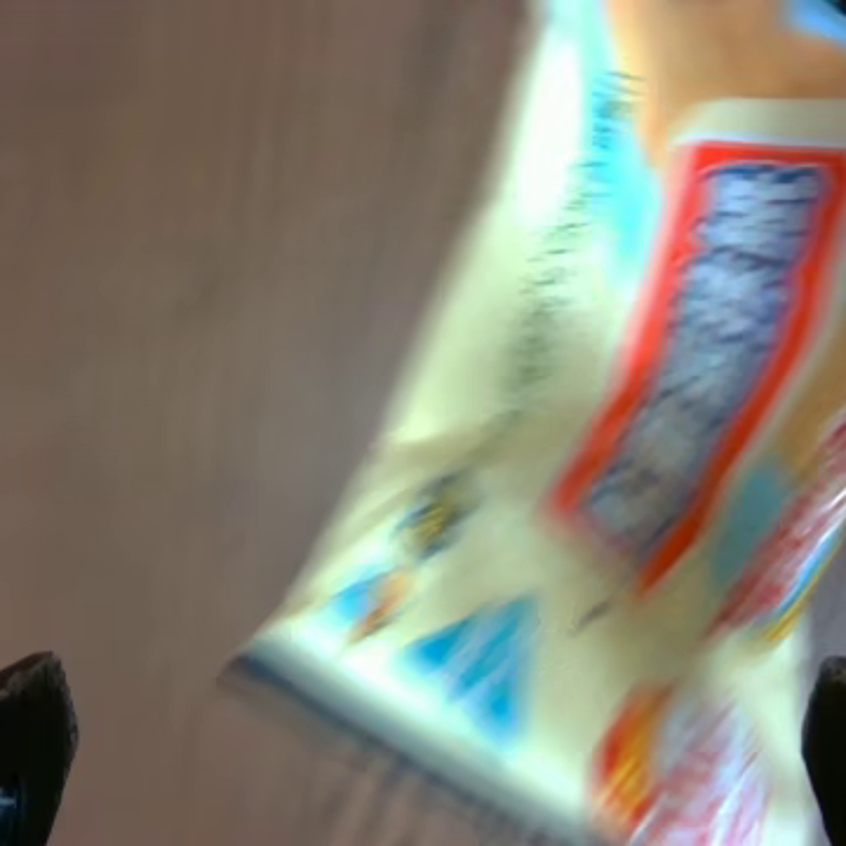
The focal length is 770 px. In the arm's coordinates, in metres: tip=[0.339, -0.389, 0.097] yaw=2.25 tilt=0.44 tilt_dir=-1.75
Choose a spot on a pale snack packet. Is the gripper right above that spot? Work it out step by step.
Pale snack packet: pixel (701, 403)
Where the gripper would land: (555, 523)
Offset right in the picture ≈ 0.032 m
Offset up in the picture ≈ 0.032 m
Picture right, in the arm's axes = (cos(yaw), sin(yaw)) = (cos(2.25), sin(2.25)) = (-0.628, 0.778)
Picture up, in the arm's axes = (-sin(yaw), cos(yaw)) = (-0.778, -0.628)
Move = offset right × picture right + offset up × picture up = 0.032 × (-0.628, 0.778) + 0.032 × (-0.778, -0.628) = (-0.045, 0.005) m
Goal = tip + move = (0.339, -0.389) + (-0.045, 0.005) = (0.294, -0.384) m
Length of the move = √((-0.045)² + 0.005²) = 0.045 m
Lined up (within 0.02 m)? 0.045 ≥ 0.02, so no
